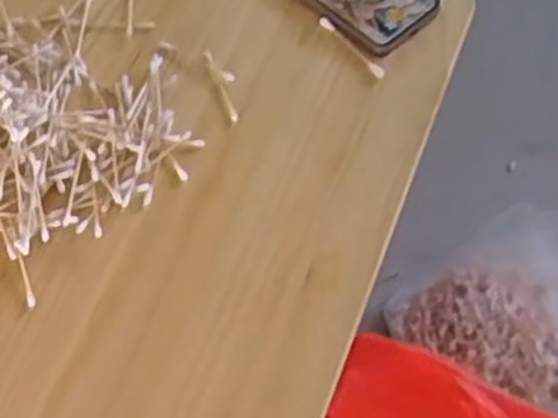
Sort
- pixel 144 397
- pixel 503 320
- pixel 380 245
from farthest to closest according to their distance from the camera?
1. pixel 503 320
2. pixel 380 245
3. pixel 144 397

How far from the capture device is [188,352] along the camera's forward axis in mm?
560

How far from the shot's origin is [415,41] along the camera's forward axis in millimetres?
692

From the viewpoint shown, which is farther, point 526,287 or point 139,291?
point 526,287

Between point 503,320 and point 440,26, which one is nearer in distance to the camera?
point 440,26

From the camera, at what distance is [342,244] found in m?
0.605

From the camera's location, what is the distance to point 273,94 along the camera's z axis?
666mm

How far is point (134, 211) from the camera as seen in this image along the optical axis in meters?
0.603

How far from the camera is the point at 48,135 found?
0.613 m

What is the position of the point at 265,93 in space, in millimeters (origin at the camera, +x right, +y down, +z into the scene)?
(-11, -88, 665)

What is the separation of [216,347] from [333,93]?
226mm

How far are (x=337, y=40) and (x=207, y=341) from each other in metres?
0.269

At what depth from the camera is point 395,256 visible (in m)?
1.230

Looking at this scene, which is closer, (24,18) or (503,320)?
(24,18)

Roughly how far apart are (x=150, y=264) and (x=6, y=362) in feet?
0.371

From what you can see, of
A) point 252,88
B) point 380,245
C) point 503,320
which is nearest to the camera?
point 380,245

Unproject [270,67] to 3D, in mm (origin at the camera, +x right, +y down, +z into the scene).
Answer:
(-7, -109, 676)

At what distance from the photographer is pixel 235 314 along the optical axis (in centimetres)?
57.6

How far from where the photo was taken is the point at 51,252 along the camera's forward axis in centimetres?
57.9

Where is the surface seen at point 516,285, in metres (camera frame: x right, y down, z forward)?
(0.279, 0.090, 1.059)

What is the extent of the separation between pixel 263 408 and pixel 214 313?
71mm

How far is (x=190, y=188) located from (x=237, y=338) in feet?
0.387

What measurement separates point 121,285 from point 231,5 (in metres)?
0.259
